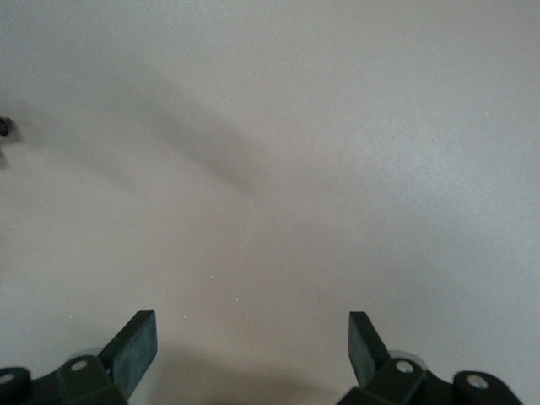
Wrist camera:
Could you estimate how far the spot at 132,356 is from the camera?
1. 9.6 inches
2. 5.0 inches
2
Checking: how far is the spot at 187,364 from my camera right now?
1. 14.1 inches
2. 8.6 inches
1
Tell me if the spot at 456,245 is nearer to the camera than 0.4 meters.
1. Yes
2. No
1
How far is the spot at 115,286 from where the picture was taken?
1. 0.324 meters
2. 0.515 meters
1
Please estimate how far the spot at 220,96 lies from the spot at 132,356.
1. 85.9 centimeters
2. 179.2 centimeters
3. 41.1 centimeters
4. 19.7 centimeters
4
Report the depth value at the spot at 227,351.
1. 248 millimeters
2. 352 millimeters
2
